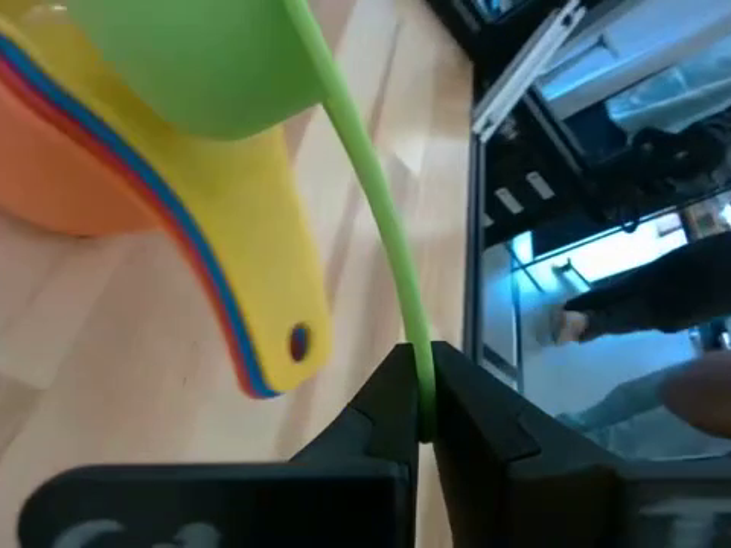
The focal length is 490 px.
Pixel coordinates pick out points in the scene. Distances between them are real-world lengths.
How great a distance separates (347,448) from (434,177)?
0.329 metres

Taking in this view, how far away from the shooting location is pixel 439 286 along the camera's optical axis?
0.307m

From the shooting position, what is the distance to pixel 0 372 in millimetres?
123

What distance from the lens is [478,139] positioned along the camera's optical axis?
0.467 meters

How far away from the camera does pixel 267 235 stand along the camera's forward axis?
12.7cm

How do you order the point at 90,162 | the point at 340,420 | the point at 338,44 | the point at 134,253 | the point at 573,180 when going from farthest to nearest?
the point at 573,180, the point at 338,44, the point at 134,253, the point at 90,162, the point at 340,420

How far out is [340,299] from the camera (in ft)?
0.775

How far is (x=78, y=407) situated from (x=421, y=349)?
0.100 meters

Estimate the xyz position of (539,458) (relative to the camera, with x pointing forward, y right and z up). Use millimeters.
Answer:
(58, 21, -22)

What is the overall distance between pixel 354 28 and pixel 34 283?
0.297 m

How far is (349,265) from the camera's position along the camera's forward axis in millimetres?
252

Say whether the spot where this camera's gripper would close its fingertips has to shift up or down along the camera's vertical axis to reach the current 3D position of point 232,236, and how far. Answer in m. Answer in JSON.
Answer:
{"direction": "up", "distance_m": 0.029}

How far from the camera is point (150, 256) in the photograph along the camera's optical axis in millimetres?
167

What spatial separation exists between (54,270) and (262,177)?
0.226ft

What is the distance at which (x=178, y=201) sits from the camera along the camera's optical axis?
110 mm

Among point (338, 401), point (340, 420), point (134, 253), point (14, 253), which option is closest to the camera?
point (340, 420)

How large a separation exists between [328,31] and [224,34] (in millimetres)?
267

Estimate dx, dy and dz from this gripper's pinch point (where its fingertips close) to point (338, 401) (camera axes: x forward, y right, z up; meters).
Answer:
(0.103, -0.024, -0.035)

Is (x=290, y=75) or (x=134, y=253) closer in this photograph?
(x=290, y=75)

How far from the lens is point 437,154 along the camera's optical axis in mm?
392

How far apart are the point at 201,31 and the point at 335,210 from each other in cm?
18.0

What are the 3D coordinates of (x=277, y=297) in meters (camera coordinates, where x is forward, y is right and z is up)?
(0.129, -0.023, -0.006)

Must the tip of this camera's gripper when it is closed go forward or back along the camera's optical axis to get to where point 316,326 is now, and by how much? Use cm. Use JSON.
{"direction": "forward", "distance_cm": 3.3}

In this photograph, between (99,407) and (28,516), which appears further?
(99,407)

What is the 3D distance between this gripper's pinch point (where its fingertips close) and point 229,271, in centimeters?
5.0

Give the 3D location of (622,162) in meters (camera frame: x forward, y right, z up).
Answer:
(0.594, 0.314, 0.137)

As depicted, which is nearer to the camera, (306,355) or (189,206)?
(189,206)
